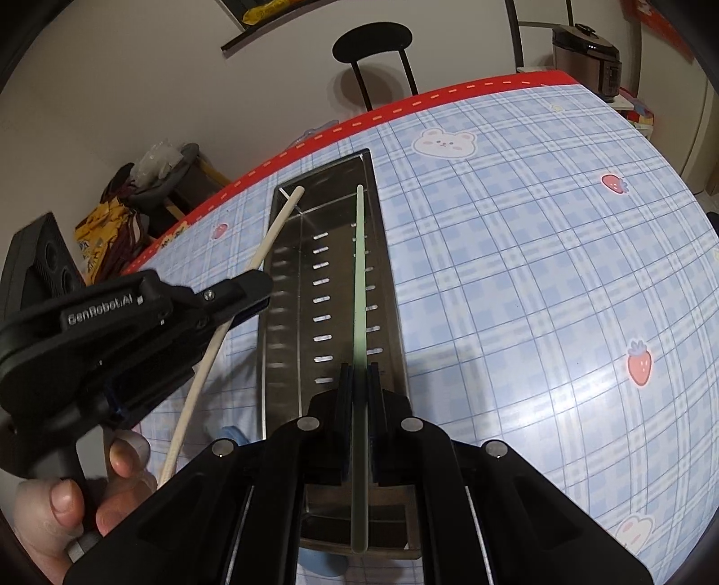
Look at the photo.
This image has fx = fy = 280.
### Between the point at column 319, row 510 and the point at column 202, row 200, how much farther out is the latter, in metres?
0.954

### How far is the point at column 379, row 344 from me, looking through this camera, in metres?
0.183

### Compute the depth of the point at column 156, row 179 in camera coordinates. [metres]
0.723

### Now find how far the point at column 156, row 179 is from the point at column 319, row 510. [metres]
1.066

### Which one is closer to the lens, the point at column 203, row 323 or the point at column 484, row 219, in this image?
point at column 203, row 323

